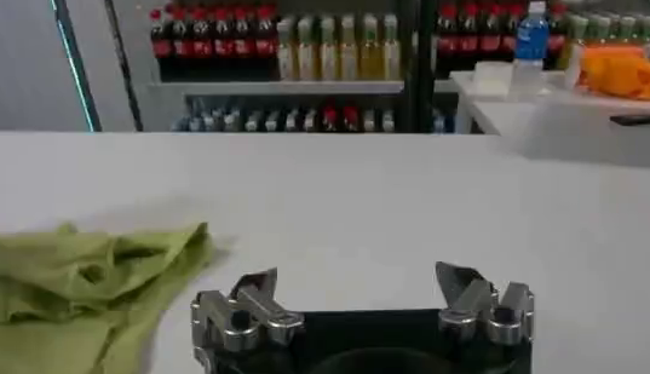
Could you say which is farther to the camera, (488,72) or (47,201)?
(488,72)

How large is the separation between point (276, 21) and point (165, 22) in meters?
0.38

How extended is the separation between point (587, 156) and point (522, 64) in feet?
1.13

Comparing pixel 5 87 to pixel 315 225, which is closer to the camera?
pixel 315 225

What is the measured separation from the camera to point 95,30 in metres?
2.00

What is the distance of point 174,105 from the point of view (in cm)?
165.4

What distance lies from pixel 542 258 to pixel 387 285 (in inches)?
6.22

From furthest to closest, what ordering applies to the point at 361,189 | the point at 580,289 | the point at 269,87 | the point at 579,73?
the point at 269,87
the point at 579,73
the point at 361,189
the point at 580,289

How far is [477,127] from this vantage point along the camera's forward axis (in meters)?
1.24

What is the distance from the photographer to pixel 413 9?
3.906 ft

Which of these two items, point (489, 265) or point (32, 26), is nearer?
point (489, 265)

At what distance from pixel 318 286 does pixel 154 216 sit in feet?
0.79

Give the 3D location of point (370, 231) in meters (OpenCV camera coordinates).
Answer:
(0.050, 0.049, 0.433)

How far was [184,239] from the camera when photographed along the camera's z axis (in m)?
0.41

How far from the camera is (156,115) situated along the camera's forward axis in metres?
1.59

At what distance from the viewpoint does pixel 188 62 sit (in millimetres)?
1443

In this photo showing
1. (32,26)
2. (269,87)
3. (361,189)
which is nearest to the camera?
(361,189)

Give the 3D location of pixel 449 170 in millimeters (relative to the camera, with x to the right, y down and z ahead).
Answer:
(181, -24, 570)

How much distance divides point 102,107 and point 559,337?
236.5cm

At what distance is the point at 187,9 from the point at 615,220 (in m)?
1.43

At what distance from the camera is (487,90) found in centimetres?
100.3

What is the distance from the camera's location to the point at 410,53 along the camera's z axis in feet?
4.12

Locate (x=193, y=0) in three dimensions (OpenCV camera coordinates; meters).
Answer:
(-0.523, -0.742, 1.633)
